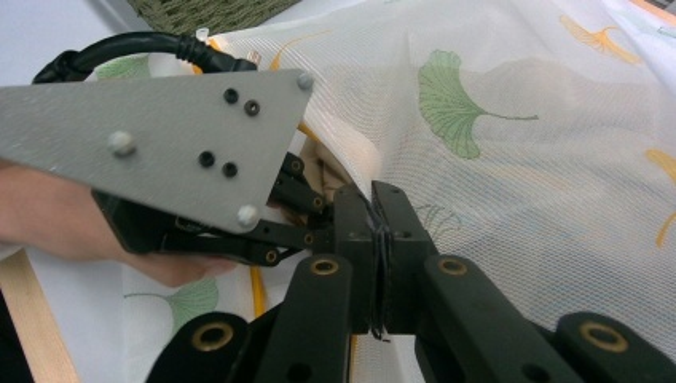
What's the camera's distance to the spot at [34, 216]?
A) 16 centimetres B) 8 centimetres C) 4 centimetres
A) 16 centimetres
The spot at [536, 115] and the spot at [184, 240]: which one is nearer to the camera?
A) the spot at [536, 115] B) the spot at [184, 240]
B) the spot at [184, 240]
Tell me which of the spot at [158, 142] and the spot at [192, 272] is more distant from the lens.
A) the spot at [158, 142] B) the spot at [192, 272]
B) the spot at [192, 272]
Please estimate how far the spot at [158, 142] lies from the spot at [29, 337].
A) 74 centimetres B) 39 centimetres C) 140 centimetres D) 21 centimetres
D) 21 centimetres
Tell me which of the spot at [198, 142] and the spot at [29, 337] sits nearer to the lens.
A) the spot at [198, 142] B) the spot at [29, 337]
A) the spot at [198, 142]
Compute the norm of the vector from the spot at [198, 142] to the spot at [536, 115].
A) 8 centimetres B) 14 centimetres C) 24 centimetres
C) 24 centimetres
